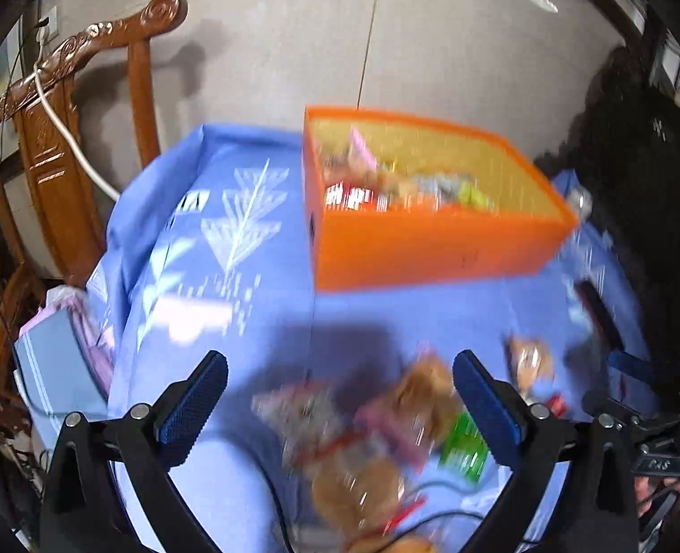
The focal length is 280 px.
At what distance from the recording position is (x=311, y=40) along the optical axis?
31.7cm

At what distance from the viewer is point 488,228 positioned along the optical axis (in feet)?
0.761

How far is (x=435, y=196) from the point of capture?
0.292m

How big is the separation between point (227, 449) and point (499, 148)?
1.822 feet

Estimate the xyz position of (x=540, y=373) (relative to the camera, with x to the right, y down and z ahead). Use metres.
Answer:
(0.209, 0.102, 0.219)

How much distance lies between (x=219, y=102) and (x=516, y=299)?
0.572m

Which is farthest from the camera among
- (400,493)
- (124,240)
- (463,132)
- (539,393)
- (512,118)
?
(512,118)

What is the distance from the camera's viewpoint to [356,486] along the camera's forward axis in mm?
162

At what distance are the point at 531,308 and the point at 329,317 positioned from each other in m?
0.272

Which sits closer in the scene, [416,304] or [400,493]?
[400,493]

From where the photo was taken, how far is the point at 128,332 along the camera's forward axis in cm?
27.4

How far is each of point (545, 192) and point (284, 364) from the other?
0.410 meters

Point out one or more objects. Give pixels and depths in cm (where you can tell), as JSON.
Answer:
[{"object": "carved wooden chair", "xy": [53, 130]}, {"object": "blue cloth", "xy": [209, 295], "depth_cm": 26.7}, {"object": "thin cable", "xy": [433, 515]}, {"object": "orange box", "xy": [433, 246], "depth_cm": 24.4}]

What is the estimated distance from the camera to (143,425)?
0.178 ft

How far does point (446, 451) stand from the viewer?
0.178 meters

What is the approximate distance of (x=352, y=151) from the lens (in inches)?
12.59

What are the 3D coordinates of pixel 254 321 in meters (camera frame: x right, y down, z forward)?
(-0.084, 0.044, 0.258)

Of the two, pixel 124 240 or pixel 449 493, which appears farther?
pixel 124 240
